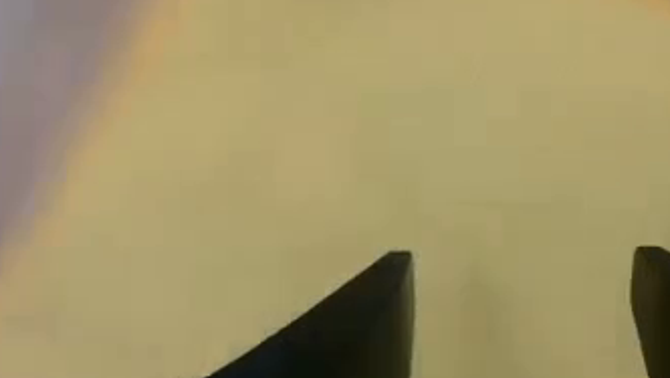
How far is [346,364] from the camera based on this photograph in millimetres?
69

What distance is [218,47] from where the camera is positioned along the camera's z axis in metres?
0.169

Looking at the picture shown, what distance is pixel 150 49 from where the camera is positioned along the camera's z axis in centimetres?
17.3

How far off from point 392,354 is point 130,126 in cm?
10.7

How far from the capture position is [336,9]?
163 mm

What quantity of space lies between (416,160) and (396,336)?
0.069m

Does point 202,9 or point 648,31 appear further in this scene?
point 202,9

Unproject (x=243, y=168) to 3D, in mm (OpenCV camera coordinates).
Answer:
(-21, -5, 160)

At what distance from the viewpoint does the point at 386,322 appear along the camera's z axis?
0.082m

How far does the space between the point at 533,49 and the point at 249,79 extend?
0.069m

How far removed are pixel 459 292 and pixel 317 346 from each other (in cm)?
7.5

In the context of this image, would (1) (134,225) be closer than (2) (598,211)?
No

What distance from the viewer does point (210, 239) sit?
0.521 ft

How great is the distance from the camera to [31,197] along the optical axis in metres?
0.172

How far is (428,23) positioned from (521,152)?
0.039 metres

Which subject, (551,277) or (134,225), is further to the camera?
(134,225)

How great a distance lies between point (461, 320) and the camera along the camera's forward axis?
0.141 metres

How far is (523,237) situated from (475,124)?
2.9 cm

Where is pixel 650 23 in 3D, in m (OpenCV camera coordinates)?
(0.075, -0.039, 0.143)

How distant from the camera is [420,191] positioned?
0.489 feet

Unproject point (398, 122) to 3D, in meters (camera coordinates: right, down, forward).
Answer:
(0.015, -0.016, 0.153)
